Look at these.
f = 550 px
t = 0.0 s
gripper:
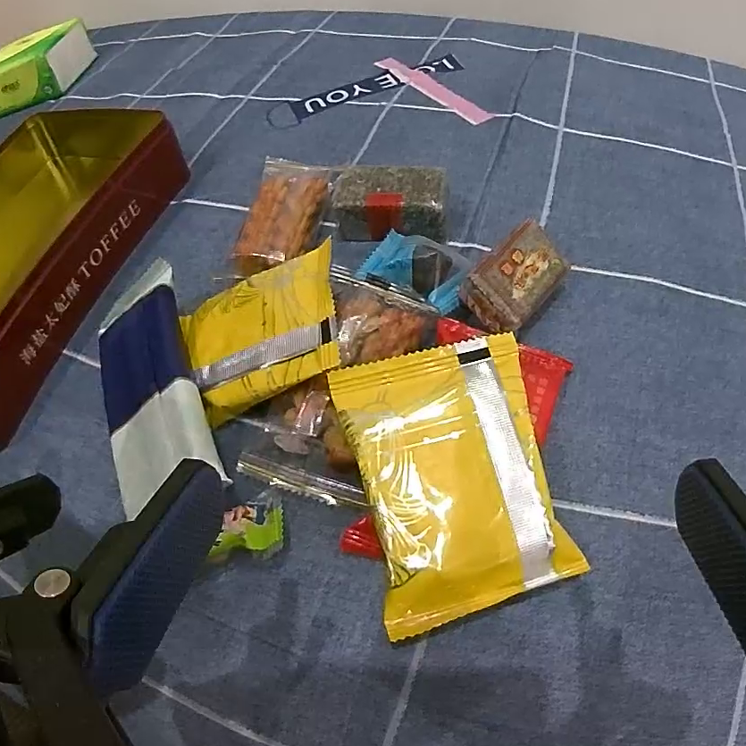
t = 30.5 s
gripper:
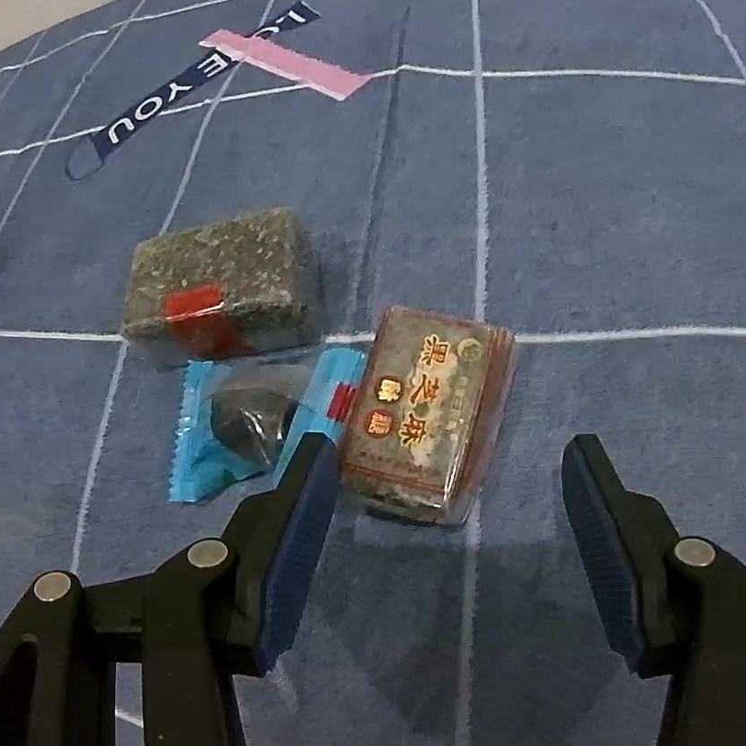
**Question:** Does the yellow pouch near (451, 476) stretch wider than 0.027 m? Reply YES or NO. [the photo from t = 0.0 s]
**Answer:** YES

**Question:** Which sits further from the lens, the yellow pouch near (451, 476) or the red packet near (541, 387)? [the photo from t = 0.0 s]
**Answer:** the red packet

